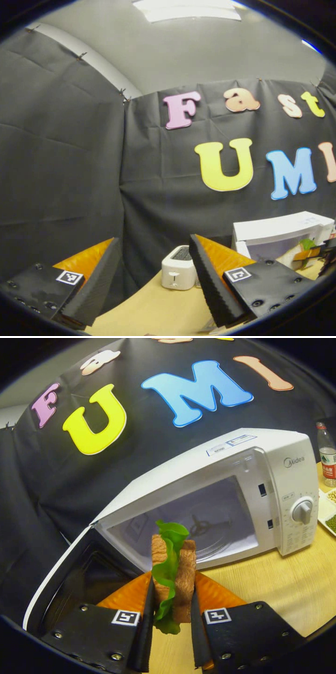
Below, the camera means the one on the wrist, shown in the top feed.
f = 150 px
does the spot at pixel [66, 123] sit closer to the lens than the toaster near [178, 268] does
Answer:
No.
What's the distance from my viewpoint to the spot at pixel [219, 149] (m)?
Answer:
0.860 m.
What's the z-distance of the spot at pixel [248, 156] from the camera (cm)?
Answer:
79.5 cm.
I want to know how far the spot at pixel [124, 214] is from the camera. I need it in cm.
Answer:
91.3 cm.
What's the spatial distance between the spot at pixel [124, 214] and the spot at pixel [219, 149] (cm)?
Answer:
75.6 cm.
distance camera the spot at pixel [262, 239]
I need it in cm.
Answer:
38.9 cm.
